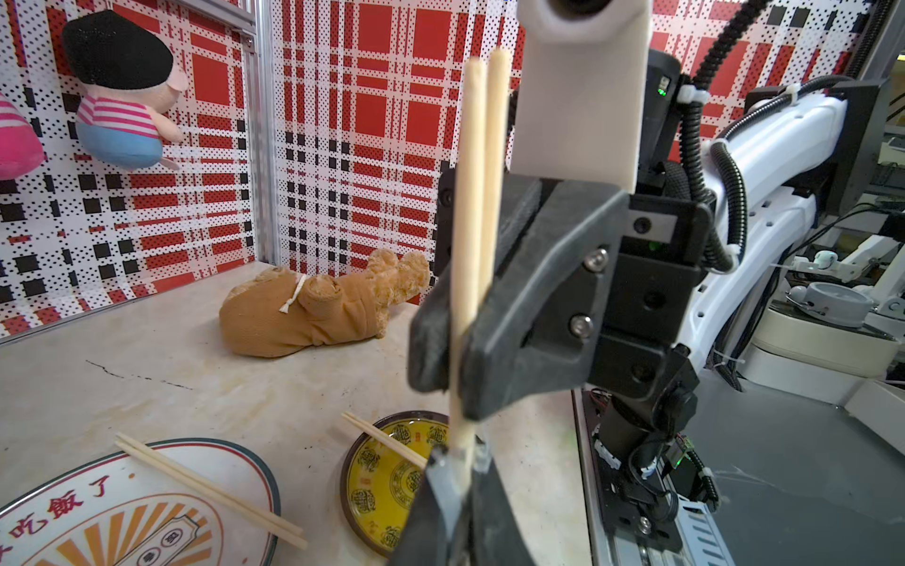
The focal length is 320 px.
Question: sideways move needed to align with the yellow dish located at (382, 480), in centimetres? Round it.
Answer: left 7 centimetres

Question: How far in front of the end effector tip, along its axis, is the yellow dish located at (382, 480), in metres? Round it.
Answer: about 0.13 metres

